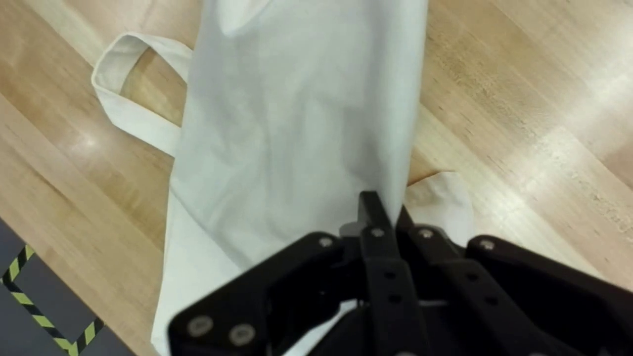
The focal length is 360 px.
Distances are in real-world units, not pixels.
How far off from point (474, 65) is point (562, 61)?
56mm

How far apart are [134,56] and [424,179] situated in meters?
0.253

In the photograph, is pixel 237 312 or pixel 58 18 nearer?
pixel 237 312

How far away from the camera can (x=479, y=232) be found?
0.893 feet

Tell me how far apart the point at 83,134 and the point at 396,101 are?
0.284m

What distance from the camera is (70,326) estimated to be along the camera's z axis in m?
1.585

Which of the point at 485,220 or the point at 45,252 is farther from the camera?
the point at 45,252

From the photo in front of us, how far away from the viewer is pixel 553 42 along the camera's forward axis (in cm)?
24.4

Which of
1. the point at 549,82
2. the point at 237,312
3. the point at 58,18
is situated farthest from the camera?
the point at 58,18

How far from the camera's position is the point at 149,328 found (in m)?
0.331

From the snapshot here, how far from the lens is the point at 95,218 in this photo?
32.5cm

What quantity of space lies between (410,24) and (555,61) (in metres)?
0.152

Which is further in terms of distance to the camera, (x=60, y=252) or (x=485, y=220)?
(x=60, y=252)

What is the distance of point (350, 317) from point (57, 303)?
1.950m

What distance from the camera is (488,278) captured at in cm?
9.6

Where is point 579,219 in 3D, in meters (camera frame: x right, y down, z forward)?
(0.188, 0.030, 0.260)

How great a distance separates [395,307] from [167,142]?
26.4cm

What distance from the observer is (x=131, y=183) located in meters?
0.314

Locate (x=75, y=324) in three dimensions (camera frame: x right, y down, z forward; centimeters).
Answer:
(-105.1, 63.7, 157.9)

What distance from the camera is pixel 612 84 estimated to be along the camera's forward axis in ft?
0.795

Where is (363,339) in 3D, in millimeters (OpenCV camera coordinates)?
(11, 37, 82)

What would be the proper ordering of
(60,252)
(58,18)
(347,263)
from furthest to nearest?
(60,252) → (58,18) → (347,263)

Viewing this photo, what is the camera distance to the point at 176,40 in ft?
0.948
